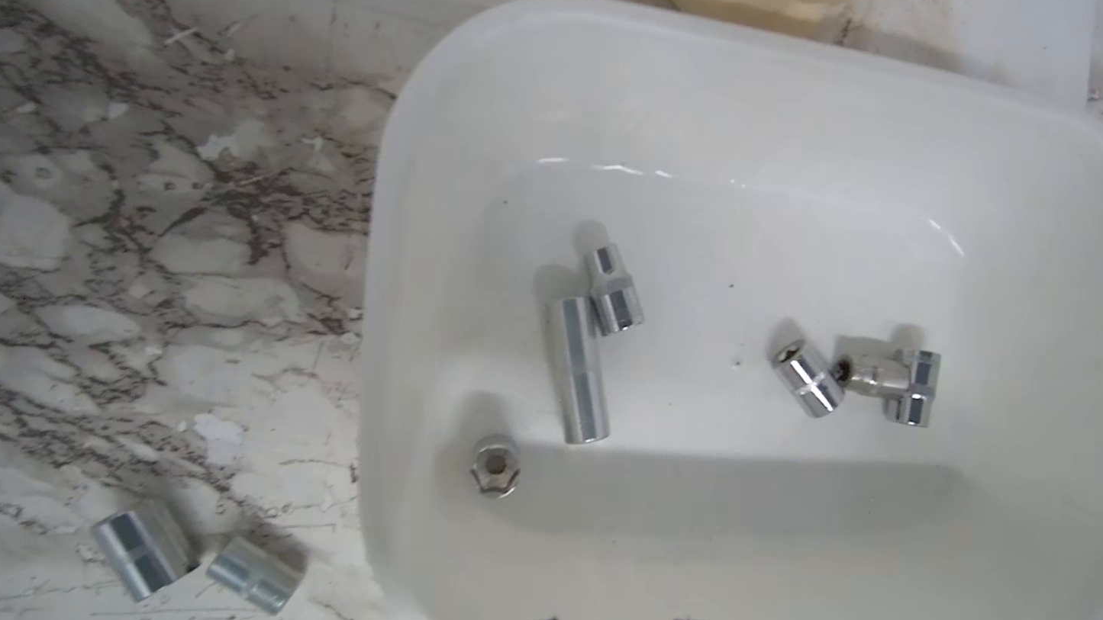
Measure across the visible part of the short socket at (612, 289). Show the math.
True size ≈ 2.8 cm
Endpoints: (600, 249), (624, 329)
Apparent size = √((624 - 600)² + (329 - 249)²) = 84 px
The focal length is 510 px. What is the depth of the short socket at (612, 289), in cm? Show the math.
Distance = focal length × true size / apparent size = 510 × 2.8 / 84 = 17.0 cm
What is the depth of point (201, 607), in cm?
17.0
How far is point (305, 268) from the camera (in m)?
0.175
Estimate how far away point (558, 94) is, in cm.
15.9
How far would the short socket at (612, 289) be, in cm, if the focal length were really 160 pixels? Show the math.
Distance = focal length × true size / apparent size = 160 × 2.8 / 84 = 5.3 cm
